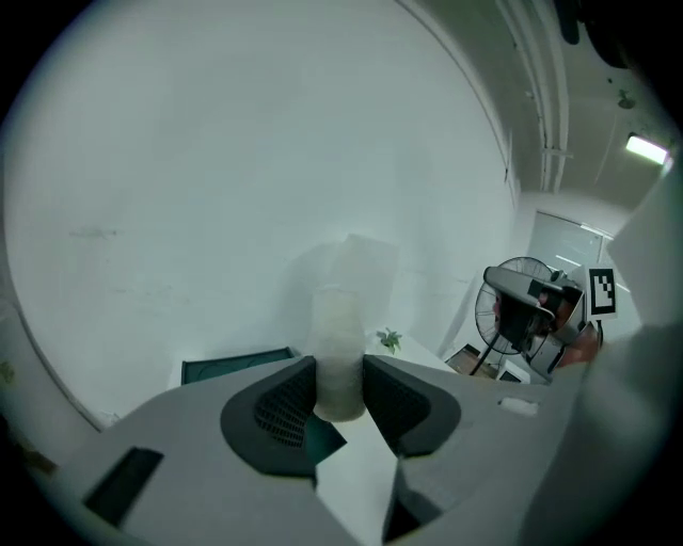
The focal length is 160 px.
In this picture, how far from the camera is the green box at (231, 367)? 26 centimeters
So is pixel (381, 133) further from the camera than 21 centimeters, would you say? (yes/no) Yes
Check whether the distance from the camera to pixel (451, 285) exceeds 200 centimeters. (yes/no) No
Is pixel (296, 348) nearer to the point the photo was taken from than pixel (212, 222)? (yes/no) No
